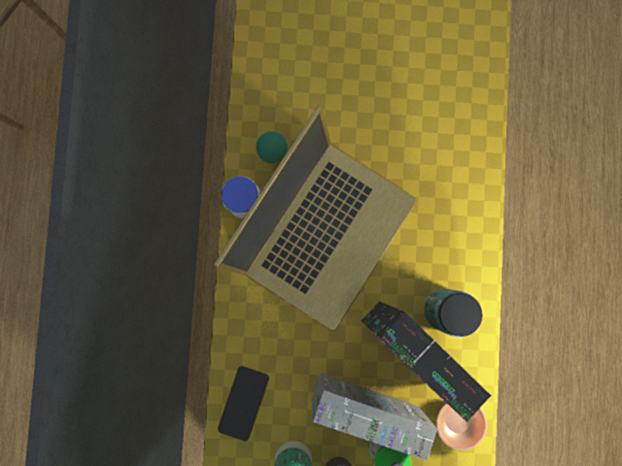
Query: is the camera less than 50 inches away from the box at x=427, y=359
Result: Yes
Query: Need depth of the phone at x=243, y=403 from the camera.
Result: About 42.5 inches
Query: checking depth order, pixel x=9, y=294 or the ball at x=271, y=147 nearer the camera?
Result: The ball at x=271, y=147
Query: From this vantage point, how far off is pixel x=547, y=449?
Result: About 78.8 inches
